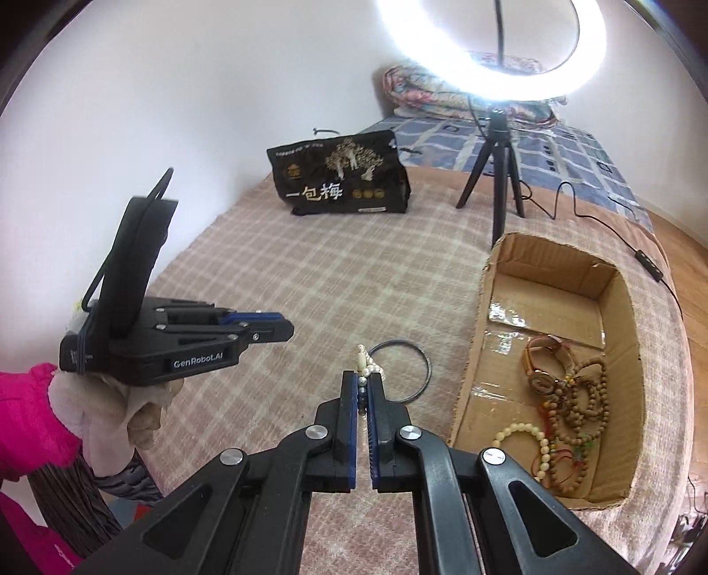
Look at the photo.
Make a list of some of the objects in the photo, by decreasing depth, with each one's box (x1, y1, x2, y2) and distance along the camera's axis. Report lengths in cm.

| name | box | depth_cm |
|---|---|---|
| black snack bag | [267, 130, 411, 215] | 40.3 |
| black tripod | [456, 109, 525, 245] | 27.5 |
| brown wristwatch | [523, 334, 576, 395] | 20.0 |
| brown bead necklace | [543, 357, 610, 495] | 17.8 |

